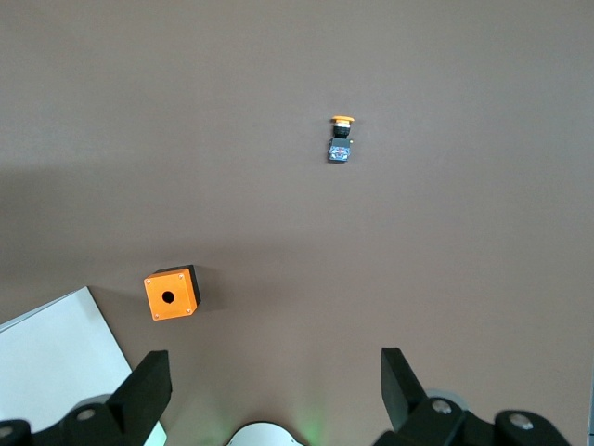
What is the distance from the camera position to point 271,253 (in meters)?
0.68

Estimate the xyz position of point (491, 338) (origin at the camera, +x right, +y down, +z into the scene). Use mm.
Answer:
(382, 227, 708)

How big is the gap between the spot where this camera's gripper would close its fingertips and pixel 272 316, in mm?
551

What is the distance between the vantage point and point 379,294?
695mm

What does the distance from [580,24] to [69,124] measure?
3.044 ft

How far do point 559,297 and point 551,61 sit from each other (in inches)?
17.39

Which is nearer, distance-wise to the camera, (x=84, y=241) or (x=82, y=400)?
(x=82, y=400)

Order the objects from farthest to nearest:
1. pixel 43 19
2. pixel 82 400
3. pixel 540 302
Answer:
pixel 540 302, pixel 43 19, pixel 82 400

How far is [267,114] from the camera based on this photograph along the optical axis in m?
0.65

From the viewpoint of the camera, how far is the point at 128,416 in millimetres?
115

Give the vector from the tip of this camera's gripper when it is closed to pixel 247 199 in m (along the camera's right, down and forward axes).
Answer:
(-0.085, -0.106, 0.505)

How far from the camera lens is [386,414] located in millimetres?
730

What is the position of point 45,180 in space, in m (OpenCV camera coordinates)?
(-0.471, -0.081, 0.662)

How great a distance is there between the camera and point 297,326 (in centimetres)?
70.3

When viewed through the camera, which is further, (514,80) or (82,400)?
(514,80)

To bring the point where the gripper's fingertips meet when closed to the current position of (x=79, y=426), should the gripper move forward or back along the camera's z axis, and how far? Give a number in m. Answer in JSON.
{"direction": "back", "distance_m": 0.065}

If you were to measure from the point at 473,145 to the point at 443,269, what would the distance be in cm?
23.9

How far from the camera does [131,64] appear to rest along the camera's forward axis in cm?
63.5

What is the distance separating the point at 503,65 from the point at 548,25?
0.10 metres

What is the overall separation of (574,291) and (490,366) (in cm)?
21.9

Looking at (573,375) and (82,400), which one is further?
(573,375)

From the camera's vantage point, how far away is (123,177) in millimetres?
663

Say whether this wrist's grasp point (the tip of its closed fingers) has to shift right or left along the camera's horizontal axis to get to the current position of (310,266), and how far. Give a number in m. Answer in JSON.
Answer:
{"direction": "right", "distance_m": 0.032}

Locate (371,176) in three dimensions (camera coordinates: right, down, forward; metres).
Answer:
(0.134, -0.089, 0.664)

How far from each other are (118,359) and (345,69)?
2.259 feet

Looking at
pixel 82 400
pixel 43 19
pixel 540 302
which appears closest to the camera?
pixel 82 400

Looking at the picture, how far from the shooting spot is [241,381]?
2.360 ft
